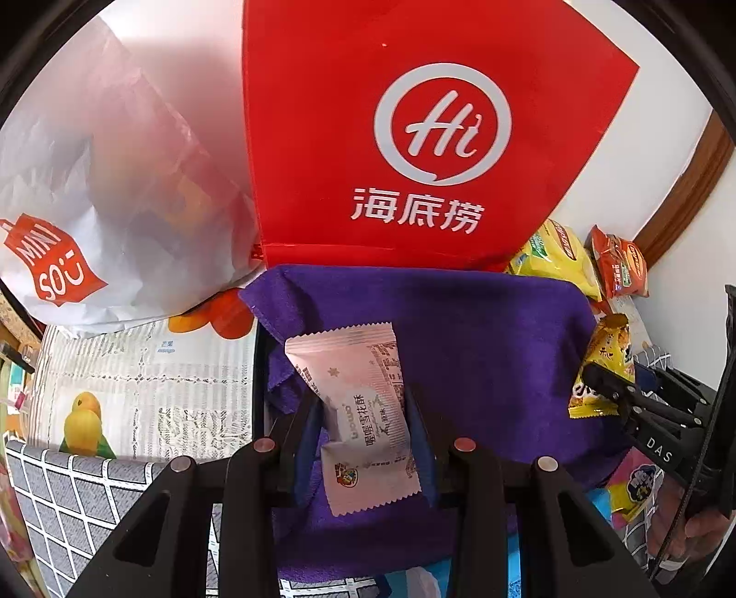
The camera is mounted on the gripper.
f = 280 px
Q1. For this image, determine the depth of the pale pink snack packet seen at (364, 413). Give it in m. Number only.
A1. 0.103

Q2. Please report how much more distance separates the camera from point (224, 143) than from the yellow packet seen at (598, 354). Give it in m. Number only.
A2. 0.037

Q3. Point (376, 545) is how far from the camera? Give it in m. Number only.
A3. 0.132

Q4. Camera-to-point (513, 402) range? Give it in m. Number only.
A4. 0.208

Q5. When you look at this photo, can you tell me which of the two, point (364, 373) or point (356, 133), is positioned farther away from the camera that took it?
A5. point (356, 133)

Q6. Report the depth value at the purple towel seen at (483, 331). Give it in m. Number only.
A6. 0.239

